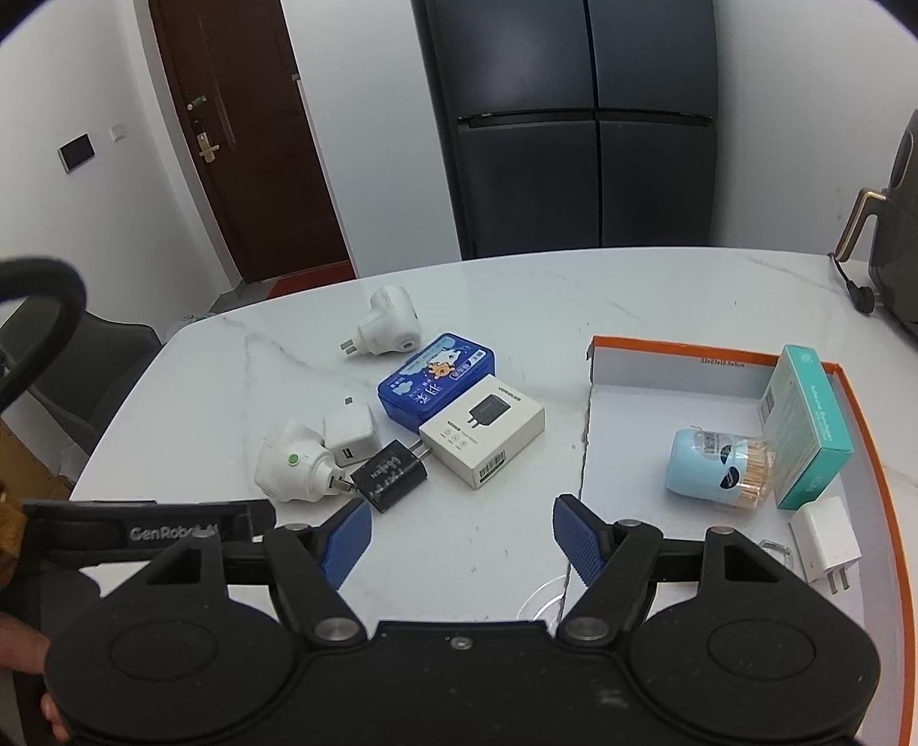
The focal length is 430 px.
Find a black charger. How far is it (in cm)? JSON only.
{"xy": [391, 474], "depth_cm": 29.8}
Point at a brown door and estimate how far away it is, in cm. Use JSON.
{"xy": [241, 127], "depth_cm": 164.9}
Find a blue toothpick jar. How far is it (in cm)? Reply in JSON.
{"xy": [718, 468], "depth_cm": 23.0}
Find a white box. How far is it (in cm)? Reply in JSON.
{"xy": [482, 428], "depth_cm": 30.7}
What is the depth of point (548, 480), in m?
0.298
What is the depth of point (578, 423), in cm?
33.0
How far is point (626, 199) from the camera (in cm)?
115.5
